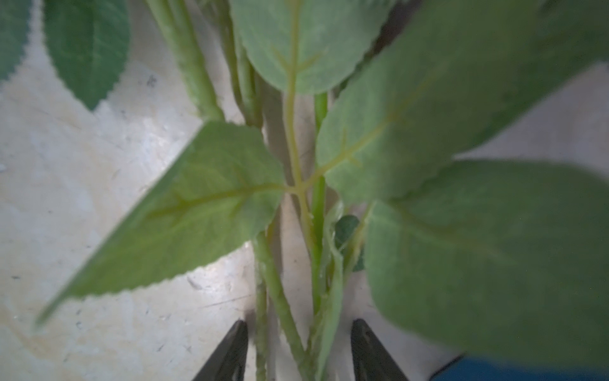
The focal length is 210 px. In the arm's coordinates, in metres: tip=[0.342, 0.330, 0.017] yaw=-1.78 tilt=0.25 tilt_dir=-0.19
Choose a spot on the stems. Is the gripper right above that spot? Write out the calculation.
Stems: at (280, 306)
Where the gripper would land: (302, 318)
Error right in the image ≈ -0.009 m
Error up in the image ≈ 0.014 m
Image right, in the arm's axes = (cos(yaw), sin(yaw)) = (cos(-1.78), sin(-1.78)) = (-0.208, -0.978)
Image up, in the arm's axes = (-sin(yaw), cos(yaw)) = (0.978, -0.208)
Move = error right × image right + error up × image up = -0.009 × (-0.208, -0.978) + 0.014 × (0.978, -0.208) = (0.016, 0.006) m
Target = tip + move = (0.342, 0.330) + (0.016, 0.006) = (0.358, 0.336) m
Distance to move = √(0.016² + 0.006²) = 0.017 m
Lined up (within 0.02 m)? 0.017 < 0.02, so yes
